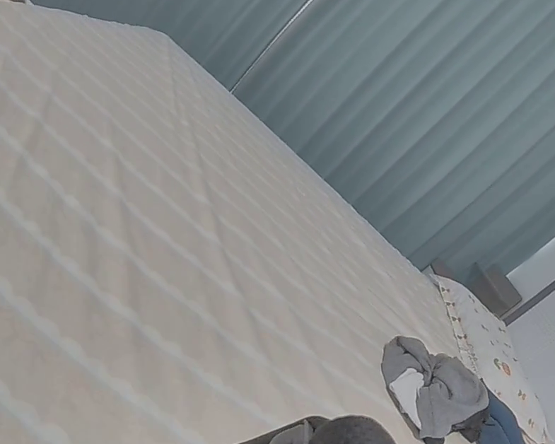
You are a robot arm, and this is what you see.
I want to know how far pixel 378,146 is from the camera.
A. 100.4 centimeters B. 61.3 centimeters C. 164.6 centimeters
C
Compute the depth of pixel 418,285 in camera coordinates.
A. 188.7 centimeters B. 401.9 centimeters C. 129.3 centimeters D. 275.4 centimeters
C
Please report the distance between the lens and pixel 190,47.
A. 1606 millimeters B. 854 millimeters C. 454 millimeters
A
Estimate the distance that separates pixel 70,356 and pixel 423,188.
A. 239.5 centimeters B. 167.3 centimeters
B
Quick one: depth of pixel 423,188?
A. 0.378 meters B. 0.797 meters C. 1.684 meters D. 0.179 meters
C
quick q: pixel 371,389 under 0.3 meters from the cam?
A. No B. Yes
A
